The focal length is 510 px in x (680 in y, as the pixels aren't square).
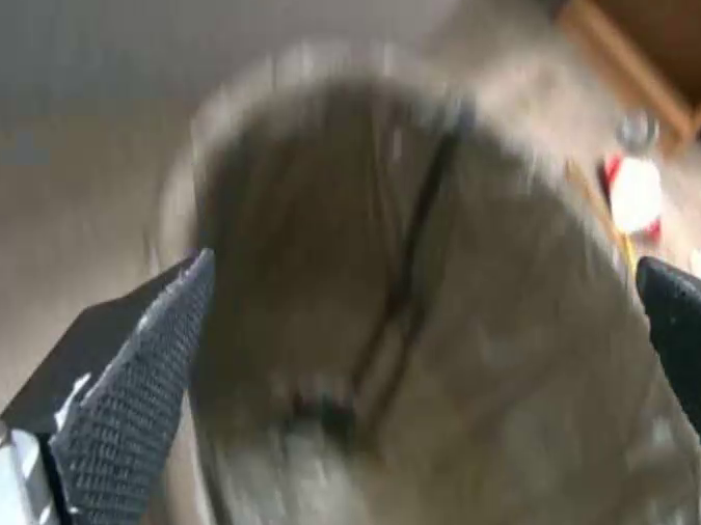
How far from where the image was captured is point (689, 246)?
3.182ft

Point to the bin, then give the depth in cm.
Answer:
[407,318], 31.4 cm

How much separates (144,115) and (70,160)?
8.2 cm

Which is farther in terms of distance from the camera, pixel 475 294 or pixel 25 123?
pixel 25 123

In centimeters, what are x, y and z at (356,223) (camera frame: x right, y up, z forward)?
(0.4, 1.6, 27.1)

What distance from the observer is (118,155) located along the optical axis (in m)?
0.444

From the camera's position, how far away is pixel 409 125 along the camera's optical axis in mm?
238

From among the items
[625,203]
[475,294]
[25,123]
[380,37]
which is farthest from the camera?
[625,203]

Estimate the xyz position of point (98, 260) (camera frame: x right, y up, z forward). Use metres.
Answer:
(-0.187, 0.001, 0.384)

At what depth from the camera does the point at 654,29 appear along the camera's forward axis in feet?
3.813

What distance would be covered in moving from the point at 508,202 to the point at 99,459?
229 millimetres

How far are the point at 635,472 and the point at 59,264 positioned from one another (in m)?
0.373

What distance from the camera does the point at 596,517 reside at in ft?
0.818

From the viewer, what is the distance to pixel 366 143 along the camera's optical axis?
23.7cm

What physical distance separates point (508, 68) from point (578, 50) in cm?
35.4

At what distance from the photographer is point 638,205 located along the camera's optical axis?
843 mm

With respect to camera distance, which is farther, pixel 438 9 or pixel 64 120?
pixel 438 9

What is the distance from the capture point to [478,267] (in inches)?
11.26
